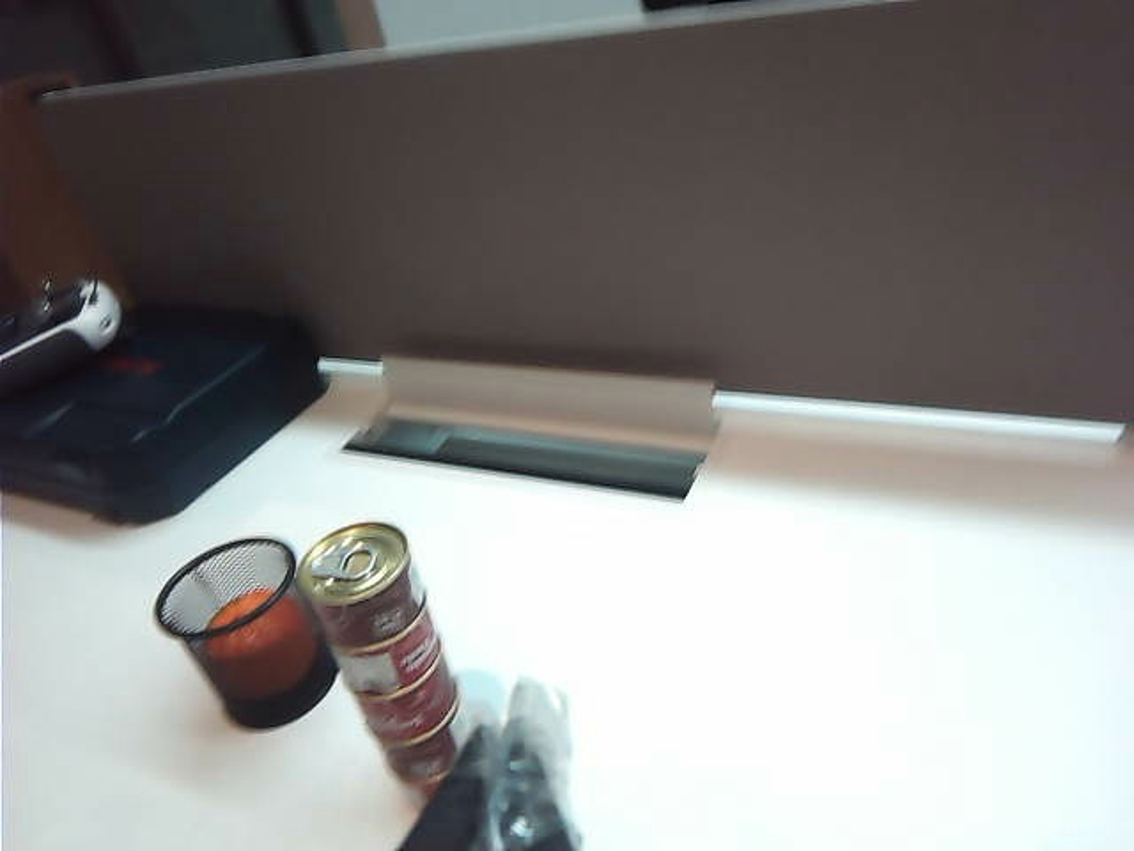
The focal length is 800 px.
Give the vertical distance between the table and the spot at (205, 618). 2.7 inches.
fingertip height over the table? 13.8 inches.
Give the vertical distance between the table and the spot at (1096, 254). 6.5 inches.
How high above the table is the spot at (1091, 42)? 12.0 inches.
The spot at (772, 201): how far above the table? 8.2 inches.
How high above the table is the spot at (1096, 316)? 4.6 inches.
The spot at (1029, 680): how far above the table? 0.0 inches.
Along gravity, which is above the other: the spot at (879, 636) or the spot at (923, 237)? The spot at (923, 237).
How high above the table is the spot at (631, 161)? 9.7 inches.
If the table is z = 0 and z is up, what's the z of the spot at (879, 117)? 10.5 inches.
